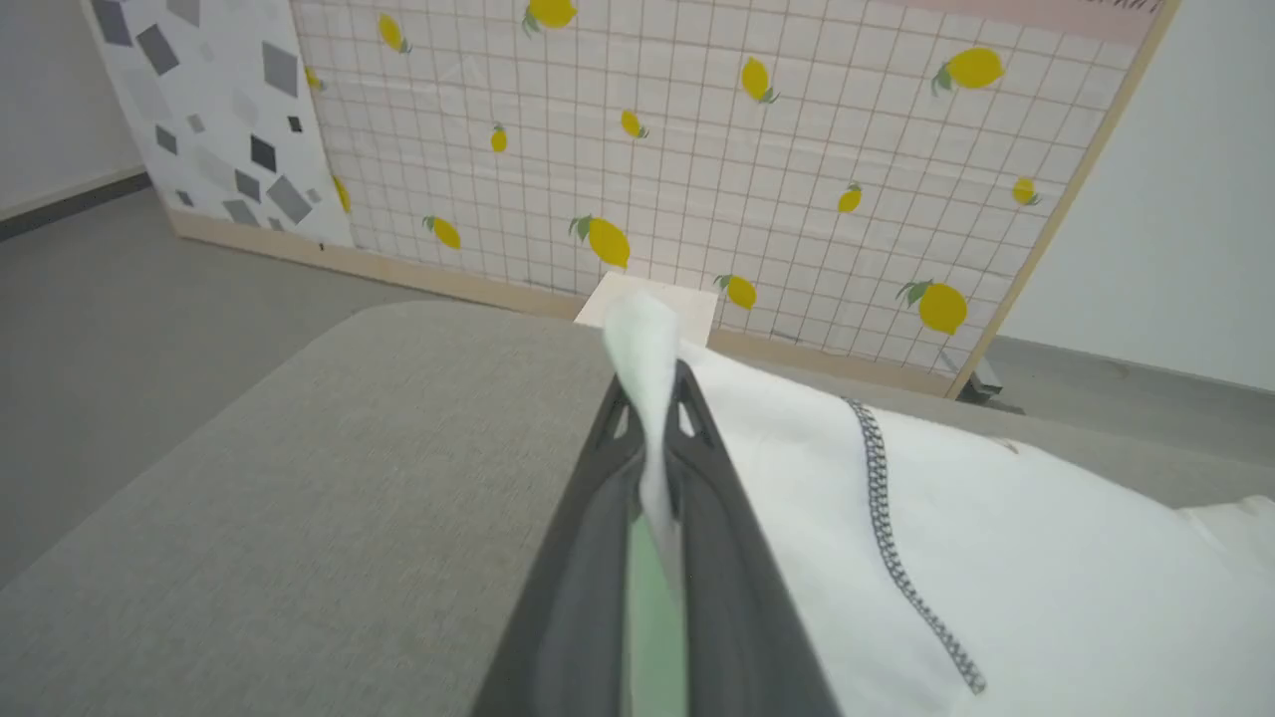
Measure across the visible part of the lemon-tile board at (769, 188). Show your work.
Actual span ≈ 123.5 cm
Endpoints: (345, 188), (1066, 188)
Apparent span = 1066 - 345 = 721 px
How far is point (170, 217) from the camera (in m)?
1.123
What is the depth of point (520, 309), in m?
1.031
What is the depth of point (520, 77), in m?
0.768
